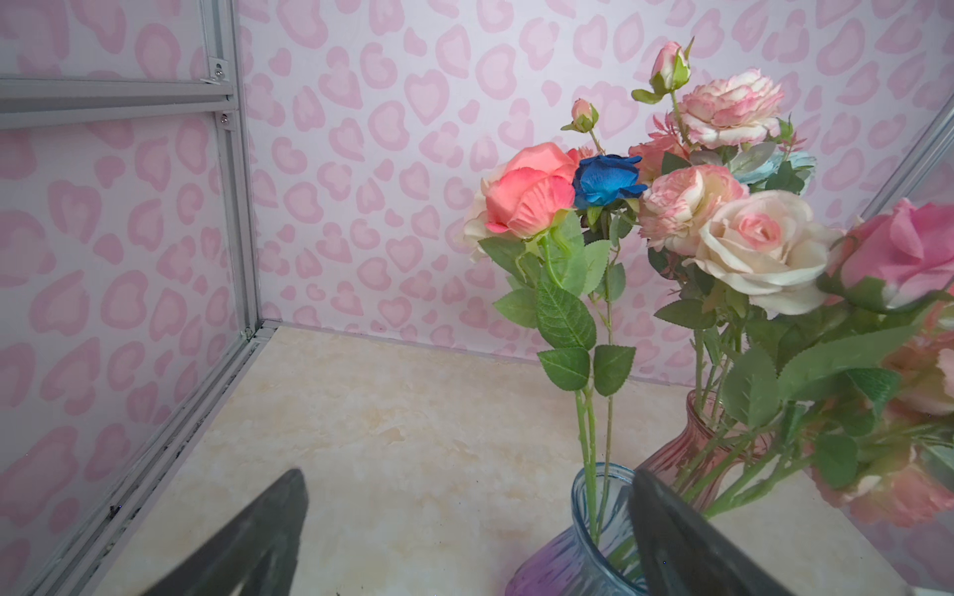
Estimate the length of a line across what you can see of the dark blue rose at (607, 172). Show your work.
Physical size: about 3.7 cm
Edges: (606, 155), (611, 203)
Size in pixels = sqrt((611 - 606)^2 + (203 - 155)^2) = 48 px
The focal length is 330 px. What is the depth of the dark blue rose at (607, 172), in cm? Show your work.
Depth = focal length * physical size / size in pixels = 330 * 3.7 / 48 = 25.4 cm
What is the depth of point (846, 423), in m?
0.208
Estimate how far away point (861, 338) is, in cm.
18.6
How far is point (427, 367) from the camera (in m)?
0.686
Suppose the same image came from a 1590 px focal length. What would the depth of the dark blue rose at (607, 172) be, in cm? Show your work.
Depth = focal length * physical size / size in pixels = 1590 * 3.7 / 48 = 122.6 cm
